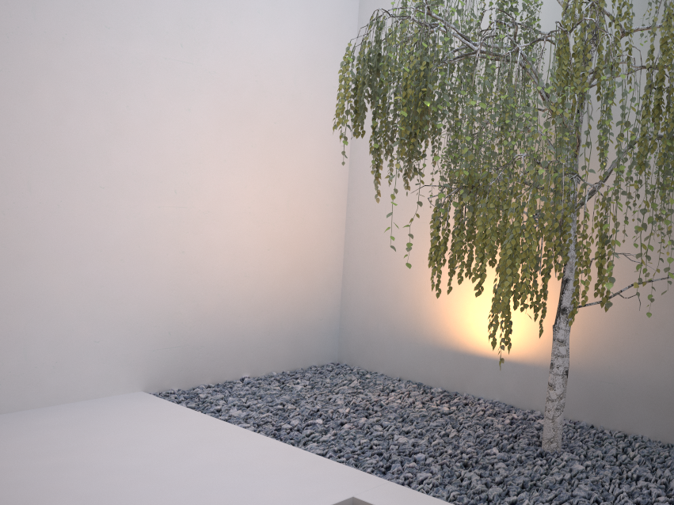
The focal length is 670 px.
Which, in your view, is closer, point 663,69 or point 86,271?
point 663,69

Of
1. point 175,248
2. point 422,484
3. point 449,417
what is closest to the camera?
point 422,484

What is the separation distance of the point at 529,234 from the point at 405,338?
268 centimetres

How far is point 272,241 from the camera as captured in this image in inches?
199

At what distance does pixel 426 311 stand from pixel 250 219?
1347 millimetres

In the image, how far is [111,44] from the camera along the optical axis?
4296mm

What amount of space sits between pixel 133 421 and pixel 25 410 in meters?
0.62

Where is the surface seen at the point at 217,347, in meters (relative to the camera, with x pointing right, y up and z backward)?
(-0.74, -0.64, -4.85)

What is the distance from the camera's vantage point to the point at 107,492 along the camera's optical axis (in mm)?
2978

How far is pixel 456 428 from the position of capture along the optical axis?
3765mm

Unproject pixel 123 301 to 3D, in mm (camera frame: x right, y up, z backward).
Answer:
(-1178, -293, -4450)

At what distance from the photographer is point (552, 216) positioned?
90.4 inches

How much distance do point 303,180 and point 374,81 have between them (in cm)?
220

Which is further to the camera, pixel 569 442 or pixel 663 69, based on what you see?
pixel 569 442

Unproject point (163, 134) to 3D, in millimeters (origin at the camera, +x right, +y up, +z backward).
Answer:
(-990, 695, -4517)

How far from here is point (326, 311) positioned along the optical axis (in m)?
5.40

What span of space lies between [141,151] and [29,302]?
39.7 inches

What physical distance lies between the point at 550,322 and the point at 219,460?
6.51 feet

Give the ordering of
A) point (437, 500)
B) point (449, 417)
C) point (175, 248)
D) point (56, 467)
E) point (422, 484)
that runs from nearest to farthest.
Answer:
point (437, 500), point (422, 484), point (56, 467), point (449, 417), point (175, 248)

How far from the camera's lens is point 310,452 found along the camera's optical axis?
336 cm

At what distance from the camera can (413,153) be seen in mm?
3032

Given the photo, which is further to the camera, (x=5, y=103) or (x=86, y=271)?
(x=86, y=271)

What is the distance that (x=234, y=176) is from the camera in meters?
4.82
